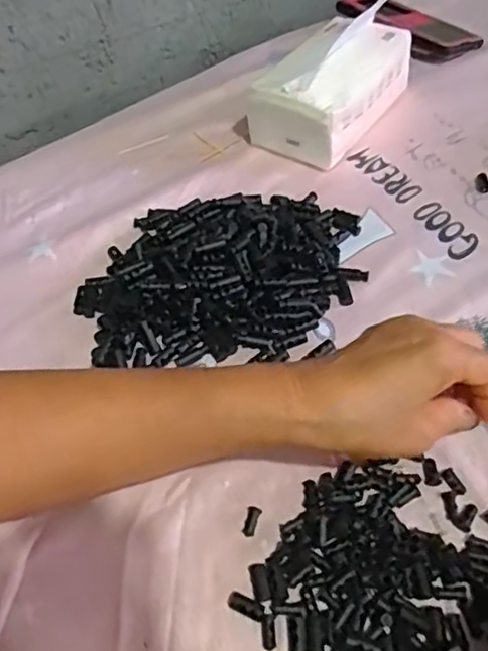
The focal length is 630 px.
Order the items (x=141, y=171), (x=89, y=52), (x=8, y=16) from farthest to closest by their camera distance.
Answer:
(x=89, y=52)
(x=8, y=16)
(x=141, y=171)

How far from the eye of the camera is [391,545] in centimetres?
35.6

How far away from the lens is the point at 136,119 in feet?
2.101

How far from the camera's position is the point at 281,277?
0.476 m

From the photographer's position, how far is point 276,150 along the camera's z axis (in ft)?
1.931

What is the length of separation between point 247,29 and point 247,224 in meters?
0.579

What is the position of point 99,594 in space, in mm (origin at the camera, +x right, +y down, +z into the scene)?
(-80, 149, 359)

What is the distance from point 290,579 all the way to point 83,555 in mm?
120

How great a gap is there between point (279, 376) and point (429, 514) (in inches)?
5.12

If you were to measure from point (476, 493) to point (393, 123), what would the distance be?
37.7cm

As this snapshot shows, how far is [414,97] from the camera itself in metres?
0.639

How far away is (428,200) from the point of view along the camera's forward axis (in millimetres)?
545

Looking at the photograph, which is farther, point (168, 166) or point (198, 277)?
point (168, 166)

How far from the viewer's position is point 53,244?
534 mm

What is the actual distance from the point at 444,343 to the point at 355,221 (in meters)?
0.215

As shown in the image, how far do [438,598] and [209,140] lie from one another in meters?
0.446

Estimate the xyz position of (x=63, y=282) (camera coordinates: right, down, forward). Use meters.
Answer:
(-0.144, -0.034, 0.507)

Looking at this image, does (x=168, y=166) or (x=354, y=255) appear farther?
(x=168, y=166)

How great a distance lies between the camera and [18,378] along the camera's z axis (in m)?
0.332

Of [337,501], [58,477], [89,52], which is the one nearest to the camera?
[58,477]

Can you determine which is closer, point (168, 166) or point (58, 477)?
point (58, 477)

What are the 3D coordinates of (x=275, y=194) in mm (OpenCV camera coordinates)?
(28, -113, 544)

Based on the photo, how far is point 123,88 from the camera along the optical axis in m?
0.907
